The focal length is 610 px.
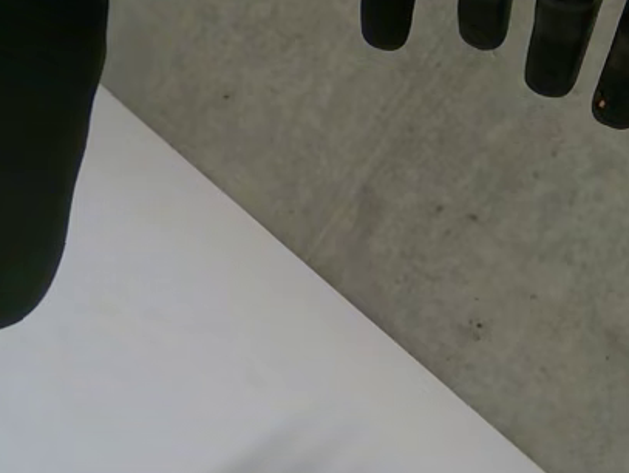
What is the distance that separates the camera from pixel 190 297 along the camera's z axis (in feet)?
1.72

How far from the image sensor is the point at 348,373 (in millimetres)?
563

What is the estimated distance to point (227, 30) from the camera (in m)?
0.78

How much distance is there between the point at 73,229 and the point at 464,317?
0.40m

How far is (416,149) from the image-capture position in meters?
0.67

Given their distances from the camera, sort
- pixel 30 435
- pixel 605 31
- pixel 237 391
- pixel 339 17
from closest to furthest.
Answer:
1. pixel 30 435
2. pixel 237 391
3. pixel 605 31
4. pixel 339 17

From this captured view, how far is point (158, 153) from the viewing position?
777mm

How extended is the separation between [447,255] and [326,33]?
0.960 ft

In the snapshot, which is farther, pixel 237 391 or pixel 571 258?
pixel 571 258

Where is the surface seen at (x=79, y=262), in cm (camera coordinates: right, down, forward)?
(-17.9, 2.0, 48.1)

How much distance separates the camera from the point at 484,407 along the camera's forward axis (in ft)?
2.13

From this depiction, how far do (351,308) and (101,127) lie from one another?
1.194ft

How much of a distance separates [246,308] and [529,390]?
314 mm

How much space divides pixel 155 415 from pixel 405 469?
0.21 meters

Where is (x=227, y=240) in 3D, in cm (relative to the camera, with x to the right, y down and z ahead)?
(-9.2, 0.5, 67.0)

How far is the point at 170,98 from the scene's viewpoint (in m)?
0.83

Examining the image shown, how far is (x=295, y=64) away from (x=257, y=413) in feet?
1.47

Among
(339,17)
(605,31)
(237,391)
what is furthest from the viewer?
(339,17)

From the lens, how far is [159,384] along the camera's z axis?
1.343 ft

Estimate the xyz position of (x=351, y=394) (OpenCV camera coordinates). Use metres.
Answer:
(0.033, 0.140, 0.533)

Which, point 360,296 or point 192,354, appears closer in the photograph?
point 192,354

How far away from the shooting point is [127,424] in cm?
36.4

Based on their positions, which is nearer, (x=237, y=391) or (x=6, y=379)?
(x=6, y=379)
